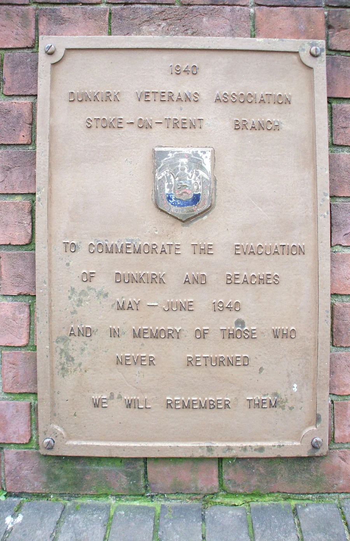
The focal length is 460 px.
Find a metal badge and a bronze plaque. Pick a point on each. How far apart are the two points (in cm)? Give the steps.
Metal badge: pixel (183, 180), depth: about 68.1 cm
Bronze plaque: pixel (182, 247), depth: about 69.2 cm
Gap in the image plane: about 9.9 cm
Depth gap = 69.2 - 68.1 = 1.1 cm
Straight-line distance = sqrt(gap in the image plane^2 + depth gap^2) = sqrt(9.9^2 + 1.1^2) = 10.0 cm
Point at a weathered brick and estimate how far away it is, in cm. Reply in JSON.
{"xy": [72, 474], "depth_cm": 71.6}
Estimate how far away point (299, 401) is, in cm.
69.8
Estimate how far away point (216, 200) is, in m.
0.69
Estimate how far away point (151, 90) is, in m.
0.69
